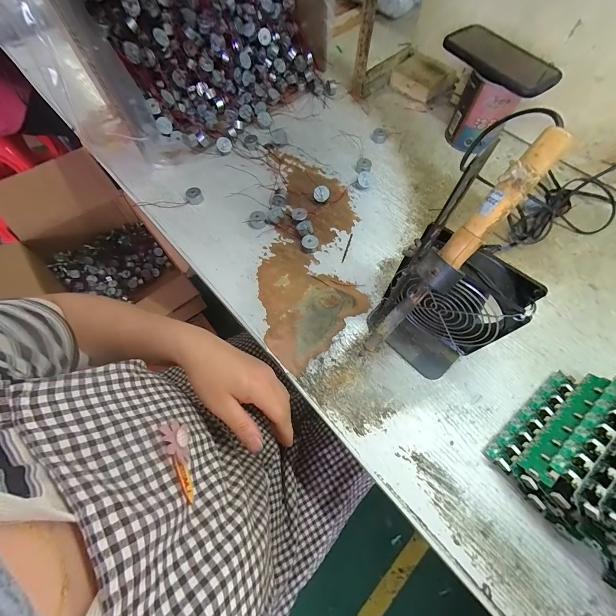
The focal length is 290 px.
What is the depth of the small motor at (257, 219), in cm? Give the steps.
Endpoints: (257, 210), (257, 229)
Actual span ≈ 2.8 cm
Apparent span = 229 - 210 = 19 px
Depth = focal length · actual span / apparent span = 290 · 2.8 / 19 = 42.7 cm
